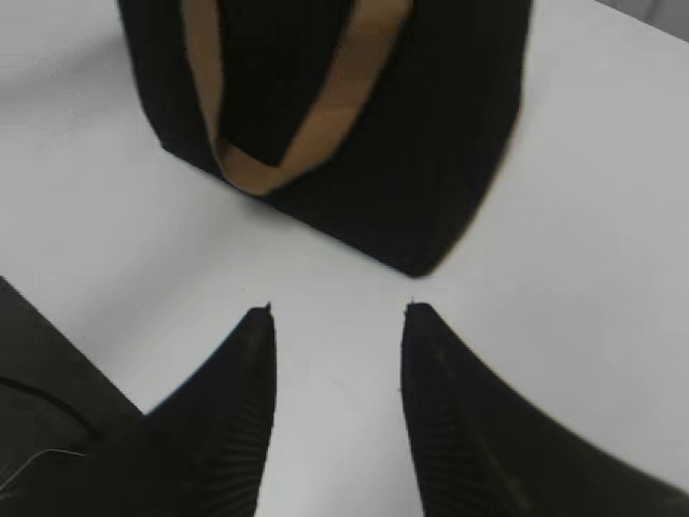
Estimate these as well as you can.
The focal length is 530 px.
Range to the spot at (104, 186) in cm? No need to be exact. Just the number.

45

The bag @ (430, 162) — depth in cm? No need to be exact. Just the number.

31

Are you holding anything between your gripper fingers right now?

No, there is nothing between my gripper fingers.

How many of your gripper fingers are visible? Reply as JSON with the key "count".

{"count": 2}

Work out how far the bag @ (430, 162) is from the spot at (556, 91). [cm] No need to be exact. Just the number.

25

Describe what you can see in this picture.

A black item with a tan strap-like loop, which looks like a bag, rests on a white surface beyond two dark gripper fingers, with a darker area at the lower left.

